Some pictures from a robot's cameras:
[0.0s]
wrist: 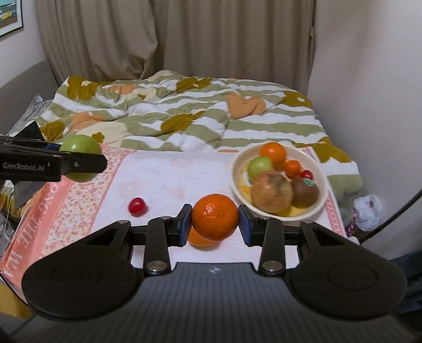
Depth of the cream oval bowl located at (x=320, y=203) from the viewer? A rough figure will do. 31cm
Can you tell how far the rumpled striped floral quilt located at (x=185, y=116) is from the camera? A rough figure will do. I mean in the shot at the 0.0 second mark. 90cm
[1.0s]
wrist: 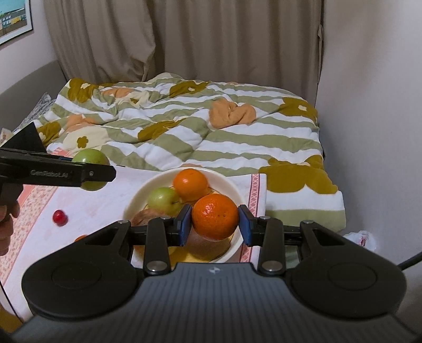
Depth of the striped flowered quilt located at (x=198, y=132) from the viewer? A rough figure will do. 79cm
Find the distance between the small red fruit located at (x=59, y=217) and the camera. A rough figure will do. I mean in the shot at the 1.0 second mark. 30cm
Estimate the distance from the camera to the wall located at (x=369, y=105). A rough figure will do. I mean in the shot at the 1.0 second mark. 54cm
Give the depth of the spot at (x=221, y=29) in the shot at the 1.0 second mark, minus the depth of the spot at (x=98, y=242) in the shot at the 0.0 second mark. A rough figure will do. 101cm
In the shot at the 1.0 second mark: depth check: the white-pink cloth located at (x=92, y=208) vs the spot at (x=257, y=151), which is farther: the spot at (x=257, y=151)
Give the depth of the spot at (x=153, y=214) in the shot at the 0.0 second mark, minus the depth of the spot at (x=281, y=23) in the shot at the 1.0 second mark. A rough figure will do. -64cm
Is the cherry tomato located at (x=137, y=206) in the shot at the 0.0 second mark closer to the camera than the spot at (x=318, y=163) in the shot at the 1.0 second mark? yes
